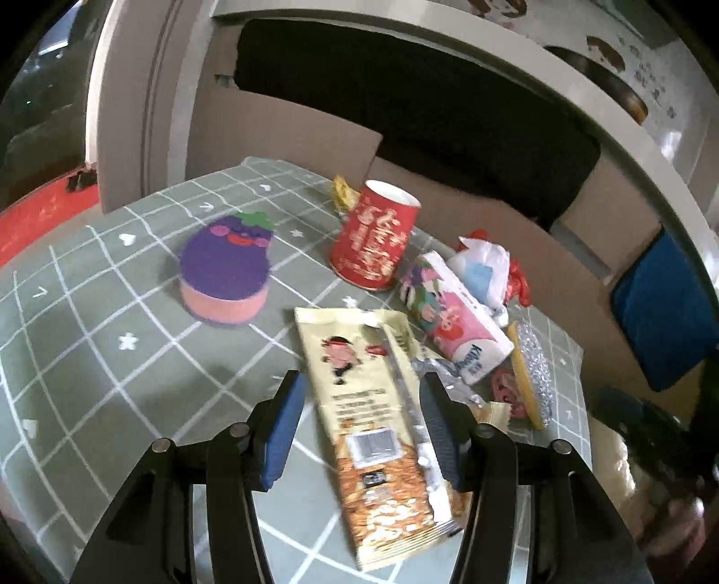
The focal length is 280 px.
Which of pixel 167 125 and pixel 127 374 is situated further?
pixel 167 125

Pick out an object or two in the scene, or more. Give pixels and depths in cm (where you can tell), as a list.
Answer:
- white plastic bag [481,270]: 22.8 cm
- green checked tablecloth [90,342]
- pink tissue pack [454,319]: 20.7 cm
- red paper cup [373,238]: 22.2 cm
- blue cloth [661,306]
- aubergine-shaped sponge [225,274]: 16.2 cm

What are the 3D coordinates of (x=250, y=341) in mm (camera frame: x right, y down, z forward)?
(-72, 25, 171)

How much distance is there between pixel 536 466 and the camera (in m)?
0.061

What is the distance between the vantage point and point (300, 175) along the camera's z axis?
39.3 cm

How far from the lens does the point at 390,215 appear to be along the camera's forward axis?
0.691 feet

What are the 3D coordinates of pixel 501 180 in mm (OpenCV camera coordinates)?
(193, -168, 315)

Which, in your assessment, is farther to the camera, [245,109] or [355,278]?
[245,109]

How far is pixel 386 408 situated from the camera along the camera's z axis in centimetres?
16.0

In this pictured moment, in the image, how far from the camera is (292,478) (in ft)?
0.395

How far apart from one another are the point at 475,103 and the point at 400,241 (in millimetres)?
248

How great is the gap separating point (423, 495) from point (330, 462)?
58mm

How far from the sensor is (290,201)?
1.058 feet

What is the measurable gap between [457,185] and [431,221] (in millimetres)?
72

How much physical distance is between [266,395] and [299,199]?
266 mm

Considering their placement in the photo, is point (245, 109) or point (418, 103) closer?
point (418, 103)

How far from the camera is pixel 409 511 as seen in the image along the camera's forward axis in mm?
120

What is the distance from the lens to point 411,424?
15.8 cm
